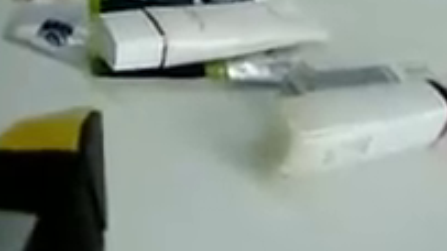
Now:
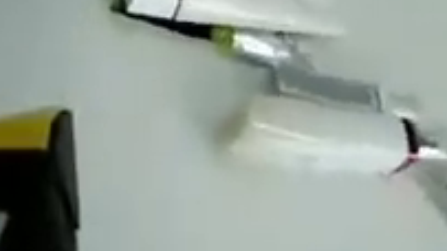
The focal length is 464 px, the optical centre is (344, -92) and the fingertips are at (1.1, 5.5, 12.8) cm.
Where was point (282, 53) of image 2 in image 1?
[280, 70]
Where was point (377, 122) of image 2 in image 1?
[407, 91]
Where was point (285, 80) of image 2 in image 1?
[302, 82]
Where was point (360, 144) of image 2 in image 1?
[404, 114]
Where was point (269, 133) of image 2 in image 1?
[312, 134]
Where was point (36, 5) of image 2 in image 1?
[11, 86]
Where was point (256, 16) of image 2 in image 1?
[243, 40]
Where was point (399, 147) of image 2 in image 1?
[440, 106]
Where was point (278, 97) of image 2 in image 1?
[305, 96]
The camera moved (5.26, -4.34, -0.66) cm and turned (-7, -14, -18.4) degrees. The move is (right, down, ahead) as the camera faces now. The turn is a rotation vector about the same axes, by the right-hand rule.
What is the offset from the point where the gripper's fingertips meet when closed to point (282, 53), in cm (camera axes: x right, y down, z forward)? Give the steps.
In image 1: (280, 70)
Lens distortion: small
With the camera's turn undone = (280, 70) rotated by (7, 14, 18.4) degrees = (355, -2)
Parallax in x = 355 − 282 = 73 px
Pixels from centre = 355 − 344 = 11 px
Depth = (focal length × move right − pixels from centre × move ahead) / parallax = (464 × 5.26 − 11 × (-0.66)) / 73 = (2440.64 − (-7.26)) / 73 = 2447.9 / 73 = 33.5 cm
Right of the camera ≈ -4.7 cm
Down from the camera ≈ 11.0 cm
From the fingertips = (right, down, depth) − fingertips = (-4.7, 11.0, 33.5) − (1.1, 5.5, 12.8) = (-5.8, 5.5, 20.7) cm
Would closing now pinch that exact spot? no
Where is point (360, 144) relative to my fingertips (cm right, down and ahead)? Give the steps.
In image 1: (404, 114)
Lens distortion: significant, but it mostly cancels in the depth
With the camera's turn undone = (404, 114) rotated by (7, 14, 18.4) degrees = (456, 84)
Parallax in x = 456 − 360 = 96 px
Pixels from centre = 456 − 344 = 112 px
Depth = (focal length × move right − pixels from centre × move ahead) / parallax = (464 × 5.26 − 112 × (-0.66)) / 96 = (2440.64 − (-73.92)) / 96 = 2514.56 / 96 = 26.2 cm
Right of the camera ≈ 0.9 cm
Down from the camera ≈ 14.7 cm
From the fingertips = (right, down, depth) − fingertips = (0.9, 14.7, 26.2) − (1.1, 5.5, 12.8) = (-0.2, 9.2, 13.4) cm
Would closing now pinch that exact spot? no
